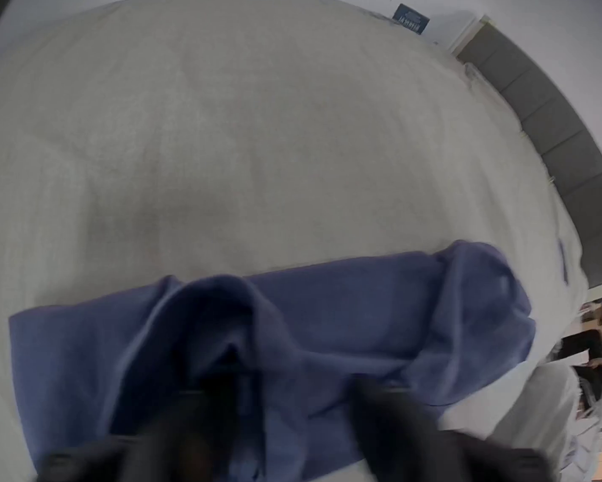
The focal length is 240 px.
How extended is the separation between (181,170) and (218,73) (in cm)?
13.6

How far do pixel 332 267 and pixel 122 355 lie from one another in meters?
0.14

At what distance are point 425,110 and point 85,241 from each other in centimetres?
44.8

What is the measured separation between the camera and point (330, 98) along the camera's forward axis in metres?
0.24

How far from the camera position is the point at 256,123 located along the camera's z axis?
7.53 inches

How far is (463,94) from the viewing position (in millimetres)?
473

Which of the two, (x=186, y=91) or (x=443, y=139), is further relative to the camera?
(x=443, y=139)

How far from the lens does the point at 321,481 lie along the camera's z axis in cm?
11.1

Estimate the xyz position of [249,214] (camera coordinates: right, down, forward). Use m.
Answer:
(-0.034, -0.018, 0.159)

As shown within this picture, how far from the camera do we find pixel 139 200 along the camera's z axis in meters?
0.14

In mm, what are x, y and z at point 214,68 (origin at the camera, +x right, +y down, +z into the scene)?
(-90, -190, 208)

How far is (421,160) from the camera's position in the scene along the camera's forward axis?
0.26 metres

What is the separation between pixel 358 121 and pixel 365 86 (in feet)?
0.32

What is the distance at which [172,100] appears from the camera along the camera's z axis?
175 millimetres

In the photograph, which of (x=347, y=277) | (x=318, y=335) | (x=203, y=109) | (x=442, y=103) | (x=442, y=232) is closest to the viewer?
(x=318, y=335)

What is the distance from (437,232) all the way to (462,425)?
20.8cm

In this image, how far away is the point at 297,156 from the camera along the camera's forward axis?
191 mm

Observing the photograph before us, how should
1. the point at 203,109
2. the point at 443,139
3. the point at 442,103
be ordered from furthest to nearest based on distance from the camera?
the point at 442,103 → the point at 443,139 → the point at 203,109

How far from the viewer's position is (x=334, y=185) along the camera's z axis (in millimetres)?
193

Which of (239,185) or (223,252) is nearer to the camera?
(223,252)

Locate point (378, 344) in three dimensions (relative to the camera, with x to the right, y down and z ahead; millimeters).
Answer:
(54, 70, 149)

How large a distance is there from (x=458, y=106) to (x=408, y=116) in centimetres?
25.9

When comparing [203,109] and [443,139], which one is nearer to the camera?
[203,109]
